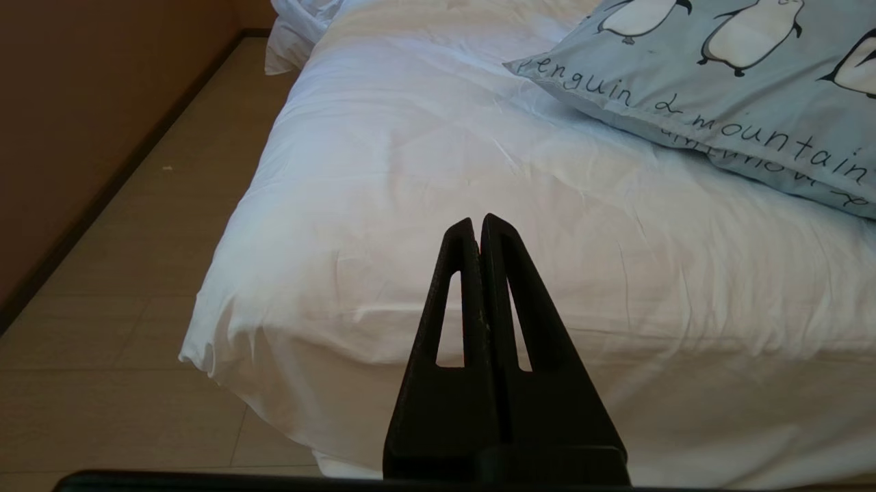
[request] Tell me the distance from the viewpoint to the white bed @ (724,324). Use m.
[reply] 0.376
